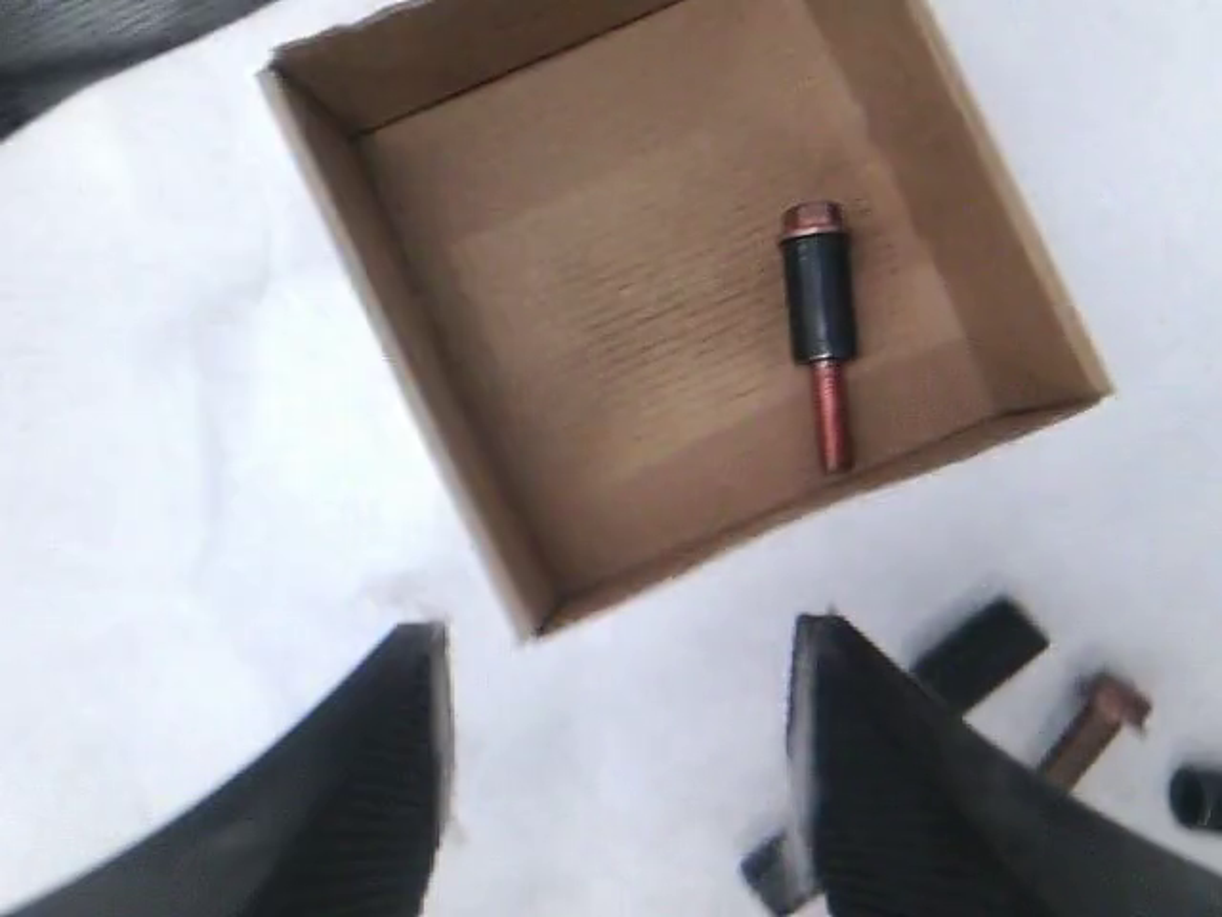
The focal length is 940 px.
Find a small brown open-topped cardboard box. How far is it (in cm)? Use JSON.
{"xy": [611, 344], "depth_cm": 27.1}
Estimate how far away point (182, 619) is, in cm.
26.8
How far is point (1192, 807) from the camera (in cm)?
26.3
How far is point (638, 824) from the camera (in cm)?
26.6
